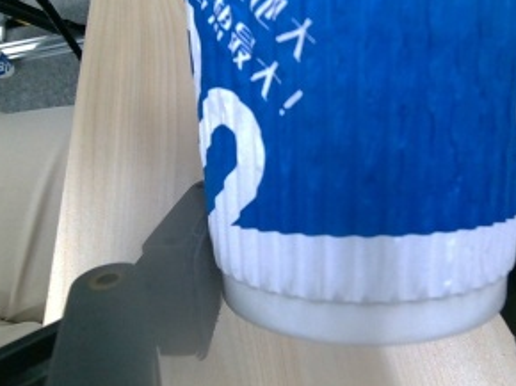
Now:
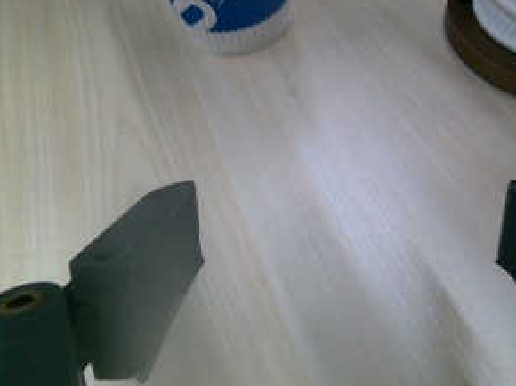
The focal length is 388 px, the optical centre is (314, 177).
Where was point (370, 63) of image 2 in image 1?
hidden
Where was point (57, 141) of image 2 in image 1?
[138, 185]
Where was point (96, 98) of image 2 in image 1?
[177, 149]
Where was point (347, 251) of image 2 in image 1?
[375, 366]
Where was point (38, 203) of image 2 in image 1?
[114, 245]
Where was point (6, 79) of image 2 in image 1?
[102, 108]
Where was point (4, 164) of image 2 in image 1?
[91, 197]
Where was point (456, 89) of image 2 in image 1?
hidden
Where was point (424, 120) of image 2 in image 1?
hidden
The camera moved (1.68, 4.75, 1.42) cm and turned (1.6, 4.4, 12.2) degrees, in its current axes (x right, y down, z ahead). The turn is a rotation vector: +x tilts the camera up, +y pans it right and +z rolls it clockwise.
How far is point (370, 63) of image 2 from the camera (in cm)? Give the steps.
Same point in image 1: hidden, so can't triangulate
Depth ~ 18.9 cm
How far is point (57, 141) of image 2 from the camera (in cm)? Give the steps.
Same point in image 1: (138, 185)
Lens distortion: small
Corrected for the turn = (138, 185) rotated by (-1.6, -4.4, -12.2) degrees = (108, 238)
Disparity in y = 238 - 141 = 97 px
Pixels from centre = 238 - 177 = 61 px
Depth = (focal length * move down - pixels from centre * move ahead) / disparity = (388 * 4.75 - 61 * 1.42) / 97 = (1843 - 86.62) / 97 = 1756.38 / 97 = 18.1 cm
